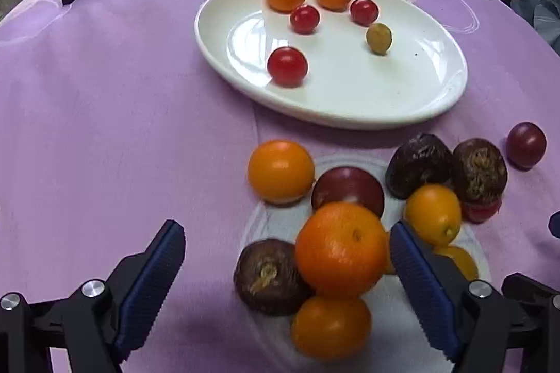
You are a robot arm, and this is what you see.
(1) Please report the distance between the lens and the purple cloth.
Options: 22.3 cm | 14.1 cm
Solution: 22.3 cm
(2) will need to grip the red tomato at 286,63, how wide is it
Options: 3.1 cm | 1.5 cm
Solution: 3.1 cm
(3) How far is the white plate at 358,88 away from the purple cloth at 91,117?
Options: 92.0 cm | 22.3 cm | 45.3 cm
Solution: 22.3 cm
